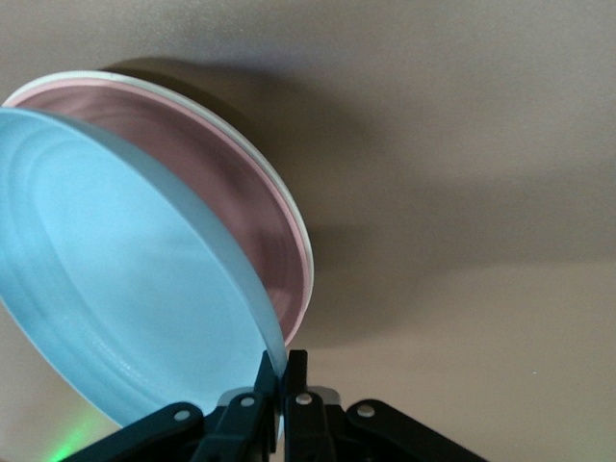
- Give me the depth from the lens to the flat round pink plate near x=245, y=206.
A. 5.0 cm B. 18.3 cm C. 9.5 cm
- B
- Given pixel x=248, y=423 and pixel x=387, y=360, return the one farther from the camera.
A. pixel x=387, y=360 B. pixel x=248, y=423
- A
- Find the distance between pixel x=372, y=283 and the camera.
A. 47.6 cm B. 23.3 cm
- B
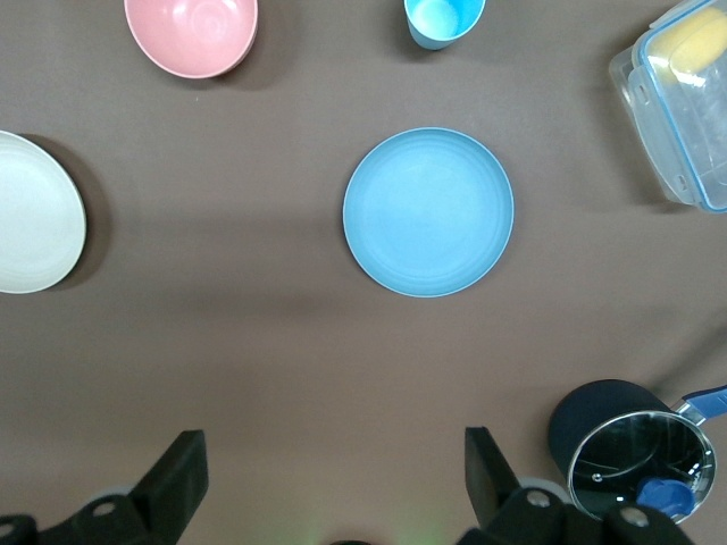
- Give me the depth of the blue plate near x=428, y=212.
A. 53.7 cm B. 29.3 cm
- A
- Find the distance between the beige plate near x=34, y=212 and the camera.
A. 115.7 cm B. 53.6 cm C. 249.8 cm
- B
